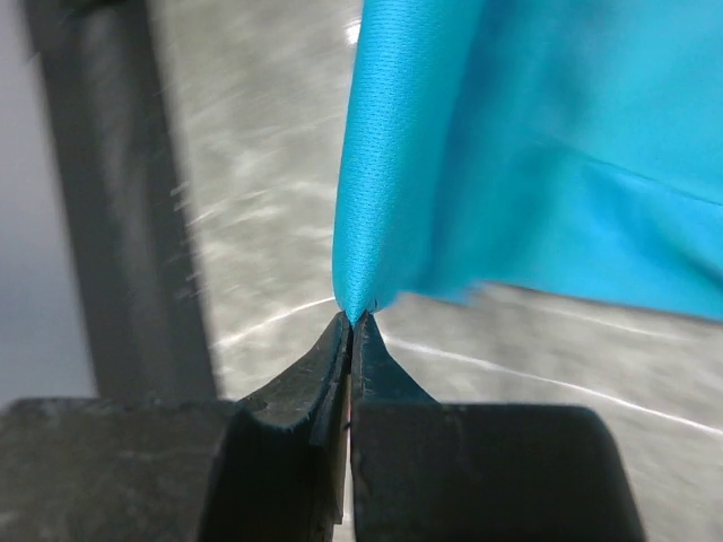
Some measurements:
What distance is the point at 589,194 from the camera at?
About 22.7 cm
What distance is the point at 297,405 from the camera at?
About 7.5 cm
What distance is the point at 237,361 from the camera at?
About 31.6 cm
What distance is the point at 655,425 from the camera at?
About 23.4 cm
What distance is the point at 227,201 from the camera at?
About 31.0 cm
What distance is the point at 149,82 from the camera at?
About 32.4 cm
